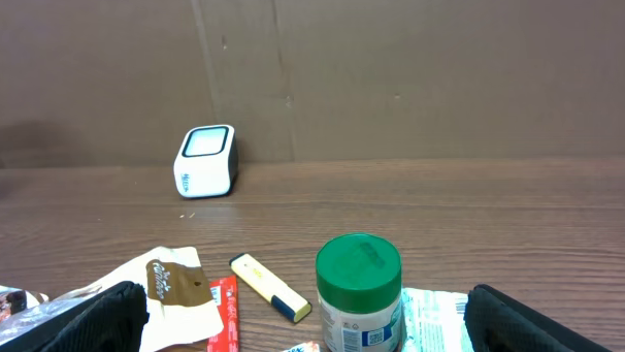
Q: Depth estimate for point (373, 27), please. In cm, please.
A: 53.1
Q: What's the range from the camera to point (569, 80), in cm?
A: 51.3
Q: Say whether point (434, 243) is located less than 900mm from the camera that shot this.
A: yes
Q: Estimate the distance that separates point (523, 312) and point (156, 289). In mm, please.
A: 322
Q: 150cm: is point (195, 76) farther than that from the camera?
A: no
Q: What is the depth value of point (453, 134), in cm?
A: 58.1
